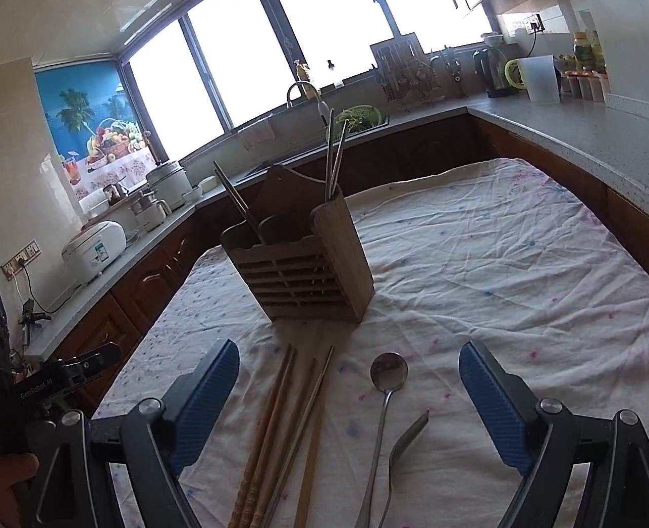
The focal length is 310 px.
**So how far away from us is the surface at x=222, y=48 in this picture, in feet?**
~5.7 ft

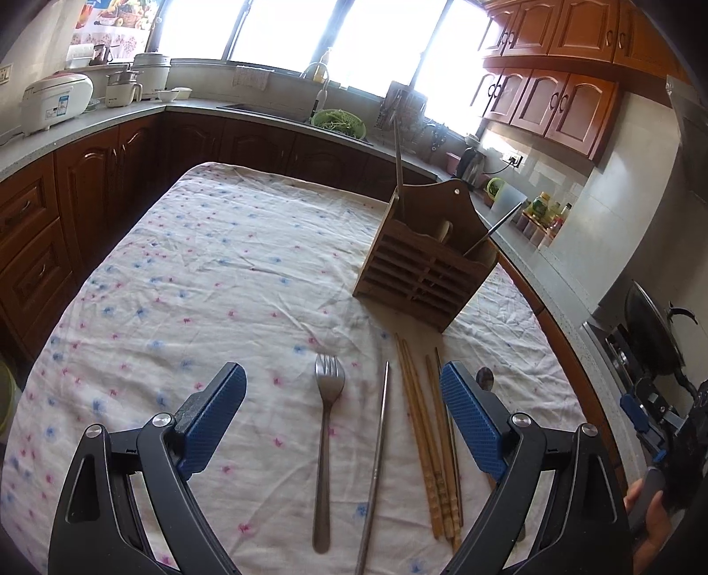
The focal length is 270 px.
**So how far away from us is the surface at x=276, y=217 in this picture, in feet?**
~1.5 ft

